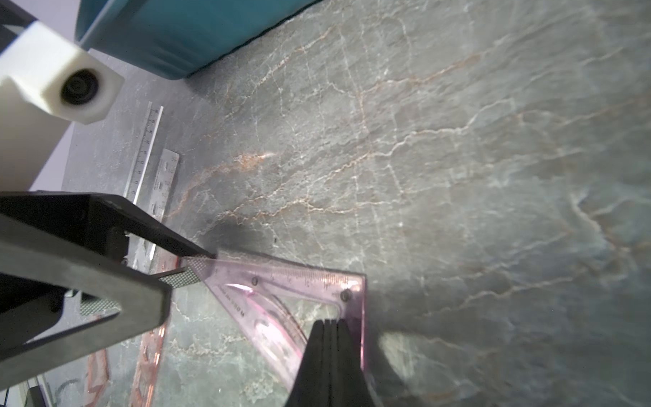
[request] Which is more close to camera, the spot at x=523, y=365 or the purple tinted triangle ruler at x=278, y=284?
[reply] The spot at x=523, y=365.
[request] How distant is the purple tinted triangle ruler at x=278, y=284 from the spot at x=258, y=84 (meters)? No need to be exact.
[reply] 0.12 meters.
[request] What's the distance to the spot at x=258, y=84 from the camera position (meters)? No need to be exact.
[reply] 0.16 meters.
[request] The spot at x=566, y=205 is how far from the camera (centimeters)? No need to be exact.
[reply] 7 centimeters.
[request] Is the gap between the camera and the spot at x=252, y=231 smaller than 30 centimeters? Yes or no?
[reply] Yes.
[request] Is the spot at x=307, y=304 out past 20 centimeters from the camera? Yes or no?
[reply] No.
